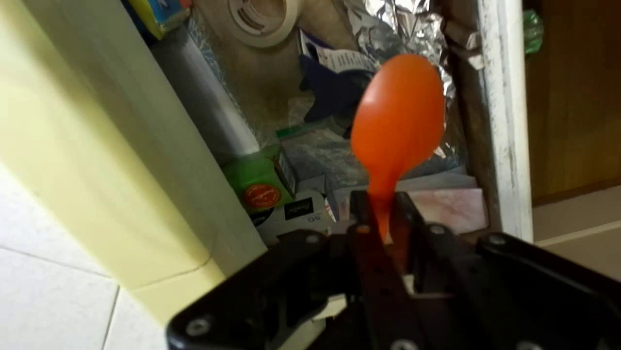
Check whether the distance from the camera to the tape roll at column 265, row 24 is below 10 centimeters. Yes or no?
No
